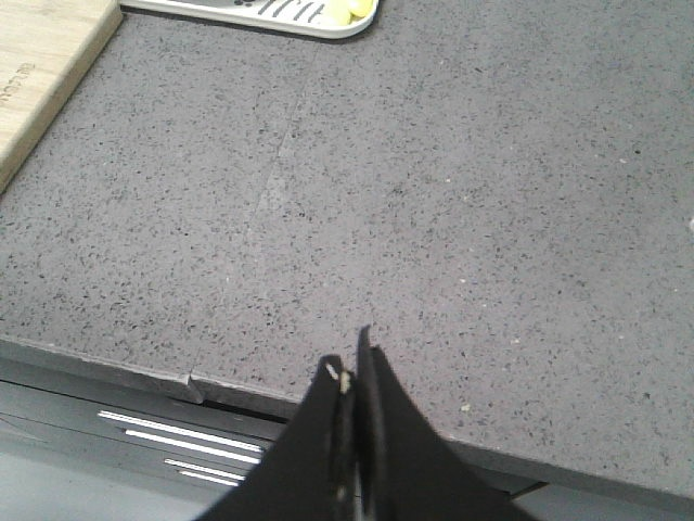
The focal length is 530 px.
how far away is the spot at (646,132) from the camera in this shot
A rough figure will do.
Its depth is about 375 millimetres.
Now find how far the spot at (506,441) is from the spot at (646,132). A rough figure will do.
Around 245 millimetres.
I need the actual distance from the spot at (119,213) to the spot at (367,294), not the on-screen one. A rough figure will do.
Close to 159 millimetres.
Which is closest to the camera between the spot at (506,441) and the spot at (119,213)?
The nearer one is the spot at (506,441).
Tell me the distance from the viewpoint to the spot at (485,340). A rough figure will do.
Depth: 290 millimetres.
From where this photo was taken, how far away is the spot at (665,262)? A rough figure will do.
The camera is 319 millimetres from the spot at (665,262).
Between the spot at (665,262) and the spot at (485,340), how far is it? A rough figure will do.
Estimated: 125 millimetres.
